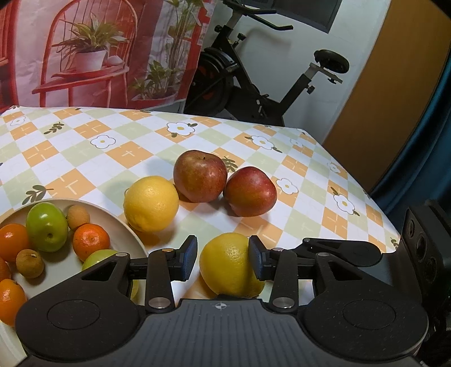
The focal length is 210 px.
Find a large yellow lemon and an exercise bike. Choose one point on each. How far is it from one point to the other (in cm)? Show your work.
Large yellow lemon: pixel (151, 200), depth ≈ 18.8 cm
Exercise bike: pixel (212, 93), depth ≈ 128.6 cm
Difference in the image plane ≈ 64.8 cm
Depth difference = 128.6 - 18.8 = 109.8 cm
Total distance = sqrt(difference in the image plane^2 + depth difference^2) = sqrt(64.8^2 + 109.8^2) = 127.5 cm
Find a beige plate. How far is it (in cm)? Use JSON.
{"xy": [63, 264], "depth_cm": 14.9}
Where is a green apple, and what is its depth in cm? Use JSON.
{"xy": [47, 228], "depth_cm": 13.4}
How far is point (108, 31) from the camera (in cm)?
55.0
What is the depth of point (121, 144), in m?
0.31
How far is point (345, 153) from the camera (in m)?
0.79
